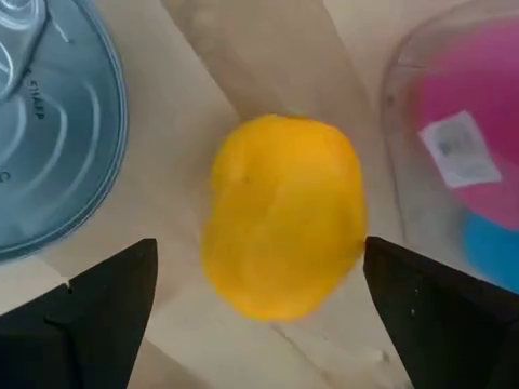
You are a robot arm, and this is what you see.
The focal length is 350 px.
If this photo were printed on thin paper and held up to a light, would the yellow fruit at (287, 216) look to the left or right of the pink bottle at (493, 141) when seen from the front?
Left.
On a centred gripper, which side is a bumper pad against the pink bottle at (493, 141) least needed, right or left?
Left.
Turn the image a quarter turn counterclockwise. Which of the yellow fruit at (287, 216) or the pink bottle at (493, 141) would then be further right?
The yellow fruit.
